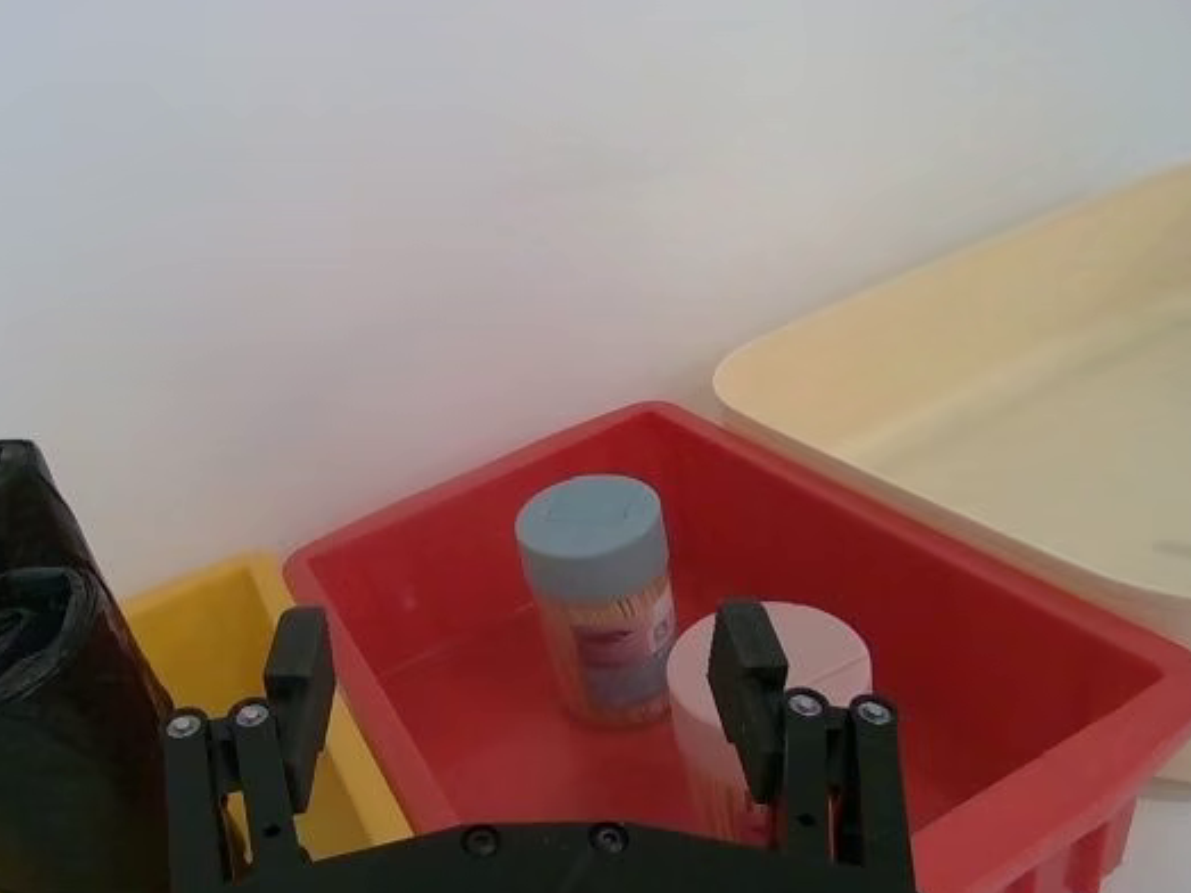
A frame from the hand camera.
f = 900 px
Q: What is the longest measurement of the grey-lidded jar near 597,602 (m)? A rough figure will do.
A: It's 0.09 m long.
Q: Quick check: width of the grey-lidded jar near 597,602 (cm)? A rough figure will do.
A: It's about 5 cm across.
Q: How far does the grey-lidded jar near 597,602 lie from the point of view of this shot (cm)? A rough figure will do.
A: I'd estimate 30 cm.
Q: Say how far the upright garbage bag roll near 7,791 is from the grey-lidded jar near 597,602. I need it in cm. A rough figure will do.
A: Best guess: 19 cm.
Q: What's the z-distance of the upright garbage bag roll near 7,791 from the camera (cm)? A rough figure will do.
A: Close to 15 cm.
